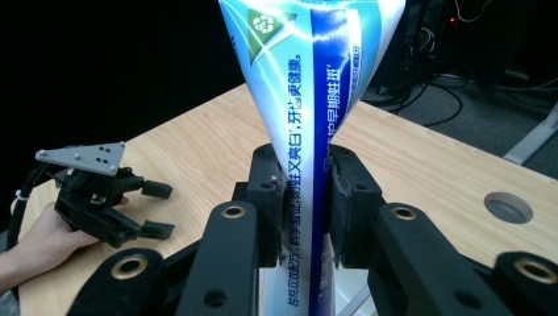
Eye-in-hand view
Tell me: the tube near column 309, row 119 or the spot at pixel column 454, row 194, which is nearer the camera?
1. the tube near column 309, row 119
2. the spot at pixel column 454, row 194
1.
